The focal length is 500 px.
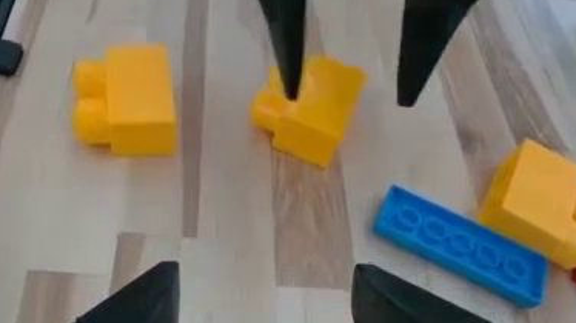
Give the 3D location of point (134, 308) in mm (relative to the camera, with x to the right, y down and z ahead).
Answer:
(-25, 24, 77)

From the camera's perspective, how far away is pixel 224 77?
1.163 ft

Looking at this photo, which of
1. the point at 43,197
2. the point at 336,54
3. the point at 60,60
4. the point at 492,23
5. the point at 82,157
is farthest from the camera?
the point at 492,23

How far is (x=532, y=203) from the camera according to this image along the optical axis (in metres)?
0.304

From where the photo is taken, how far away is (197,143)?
12.37 inches

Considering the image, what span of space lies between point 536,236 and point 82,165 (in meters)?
0.264

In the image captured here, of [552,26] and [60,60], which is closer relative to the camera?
[60,60]

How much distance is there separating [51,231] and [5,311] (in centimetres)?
4.8

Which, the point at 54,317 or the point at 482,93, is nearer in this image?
the point at 54,317

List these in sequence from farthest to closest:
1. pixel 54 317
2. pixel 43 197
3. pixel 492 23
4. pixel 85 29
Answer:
1. pixel 492 23
2. pixel 85 29
3. pixel 43 197
4. pixel 54 317

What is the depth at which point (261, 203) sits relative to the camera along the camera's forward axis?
0.299 m

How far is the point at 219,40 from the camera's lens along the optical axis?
37.6 cm

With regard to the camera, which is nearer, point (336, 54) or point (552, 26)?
point (336, 54)

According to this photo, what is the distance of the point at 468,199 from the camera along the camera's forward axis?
0.337 meters

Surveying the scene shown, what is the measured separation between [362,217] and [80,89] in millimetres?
188

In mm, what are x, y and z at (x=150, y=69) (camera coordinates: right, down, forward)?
(-84, -55, 298)

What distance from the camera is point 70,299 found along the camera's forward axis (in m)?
0.237

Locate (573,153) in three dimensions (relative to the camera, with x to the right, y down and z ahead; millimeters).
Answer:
(202, -5, 386)

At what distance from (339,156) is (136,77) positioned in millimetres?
139

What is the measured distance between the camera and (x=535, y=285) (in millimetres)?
293

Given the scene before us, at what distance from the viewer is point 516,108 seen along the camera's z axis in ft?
1.319

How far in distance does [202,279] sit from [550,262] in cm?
21.2

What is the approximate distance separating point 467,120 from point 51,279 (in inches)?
11.81
